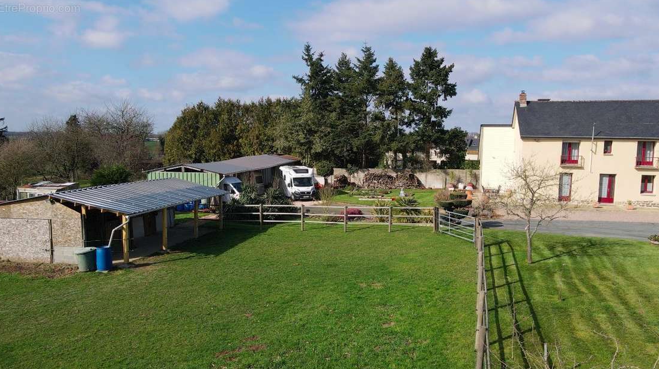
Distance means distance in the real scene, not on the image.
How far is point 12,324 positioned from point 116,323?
92.0 inches

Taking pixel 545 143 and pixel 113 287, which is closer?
pixel 113 287

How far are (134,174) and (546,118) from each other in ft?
105

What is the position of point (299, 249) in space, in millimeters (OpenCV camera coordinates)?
(-1172, 2538, 17117)

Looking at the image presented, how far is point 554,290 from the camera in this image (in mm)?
12004

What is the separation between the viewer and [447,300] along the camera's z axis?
11136 mm

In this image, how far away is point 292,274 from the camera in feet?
44.9

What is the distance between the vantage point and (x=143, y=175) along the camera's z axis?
35.6 metres

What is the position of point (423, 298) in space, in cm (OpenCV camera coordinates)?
(243, 296, 1128)

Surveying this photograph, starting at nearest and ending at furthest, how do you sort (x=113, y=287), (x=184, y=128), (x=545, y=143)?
(x=113, y=287) < (x=545, y=143) < (x=184, y=128)

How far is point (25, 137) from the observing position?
4119cm

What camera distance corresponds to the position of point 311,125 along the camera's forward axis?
4307 cm

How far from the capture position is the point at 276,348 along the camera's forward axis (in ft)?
27.7

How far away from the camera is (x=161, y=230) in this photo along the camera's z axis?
2089cm

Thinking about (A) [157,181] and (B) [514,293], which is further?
(A) [157,181]

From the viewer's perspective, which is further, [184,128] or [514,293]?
[184,128]

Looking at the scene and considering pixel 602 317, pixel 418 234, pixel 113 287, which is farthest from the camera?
pixel 418 234

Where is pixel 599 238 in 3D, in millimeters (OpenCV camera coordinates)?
(11607, 2326, 18652)

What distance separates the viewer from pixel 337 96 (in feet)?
158

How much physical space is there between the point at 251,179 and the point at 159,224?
9.52m

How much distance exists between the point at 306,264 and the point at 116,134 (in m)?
36.0

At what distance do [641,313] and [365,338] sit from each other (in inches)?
268

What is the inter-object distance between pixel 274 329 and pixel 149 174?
68.3ft
